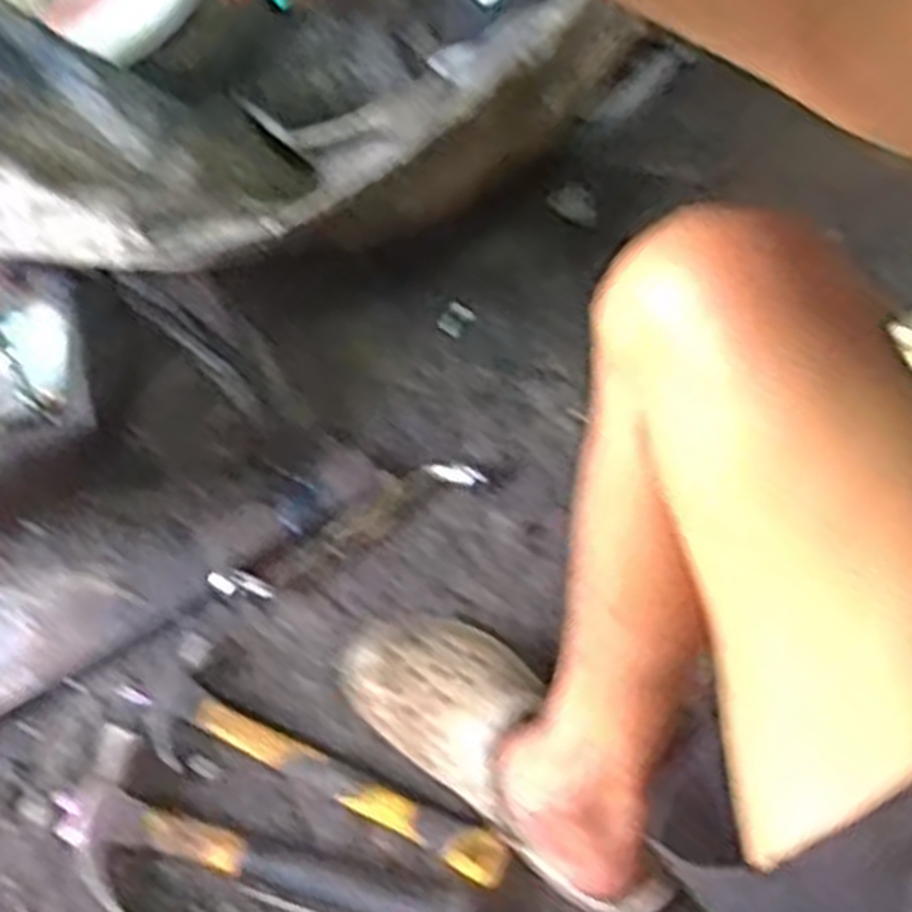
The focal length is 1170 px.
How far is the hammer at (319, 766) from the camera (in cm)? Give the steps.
Edge pixels: (172, 672), (492, 890)
Actual span parallel to the image plane: about 28.8 cm
Span in pixels = sqrt((492 - 172)^2 + (890 - 672)^2) = 387 px
Distance from the camera = focal length * actual span / span in pixels = 1170 * 28.8 / 387 = 87.1 cm
